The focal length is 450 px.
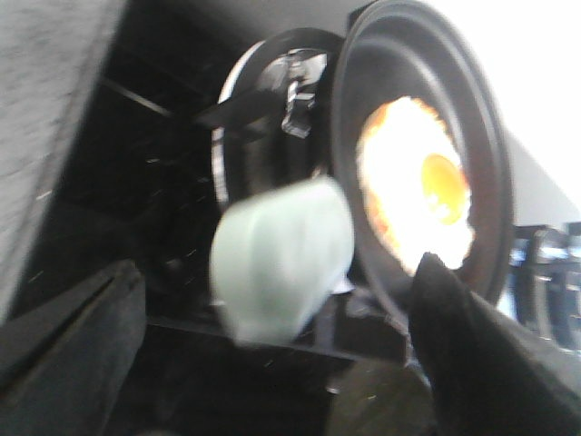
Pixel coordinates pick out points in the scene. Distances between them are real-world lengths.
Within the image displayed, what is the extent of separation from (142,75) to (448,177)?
0.169m

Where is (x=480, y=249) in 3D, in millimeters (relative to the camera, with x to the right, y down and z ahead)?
(113, 29, 267)

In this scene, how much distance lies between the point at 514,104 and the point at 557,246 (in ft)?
0.620

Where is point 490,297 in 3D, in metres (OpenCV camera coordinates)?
(0.109, 0.053, 0.246)

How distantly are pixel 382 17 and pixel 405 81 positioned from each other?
44mm

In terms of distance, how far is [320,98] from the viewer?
18.4 cm

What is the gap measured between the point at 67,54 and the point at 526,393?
200 mm

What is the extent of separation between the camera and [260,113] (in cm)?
19.2

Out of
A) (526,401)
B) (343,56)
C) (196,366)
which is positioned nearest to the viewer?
(526,401)

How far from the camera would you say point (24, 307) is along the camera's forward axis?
0.165 metres

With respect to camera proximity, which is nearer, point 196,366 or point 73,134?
point 73,134

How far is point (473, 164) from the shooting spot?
282mm

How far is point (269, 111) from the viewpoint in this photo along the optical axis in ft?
0.621

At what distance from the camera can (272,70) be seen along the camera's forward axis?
252 mm

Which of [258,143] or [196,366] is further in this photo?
[258,143]

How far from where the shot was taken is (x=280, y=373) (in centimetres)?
24.6

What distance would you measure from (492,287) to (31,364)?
240 millimetres

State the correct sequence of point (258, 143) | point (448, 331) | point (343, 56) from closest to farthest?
point (448, 331) → point (343, 56) → point (258, 143)

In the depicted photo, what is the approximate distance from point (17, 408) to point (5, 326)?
0.056 feet

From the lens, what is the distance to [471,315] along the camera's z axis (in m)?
0.084

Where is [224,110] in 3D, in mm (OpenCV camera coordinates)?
(-29, -39, 195)

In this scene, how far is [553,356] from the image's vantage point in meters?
0.072

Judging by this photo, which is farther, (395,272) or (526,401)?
(395,272)
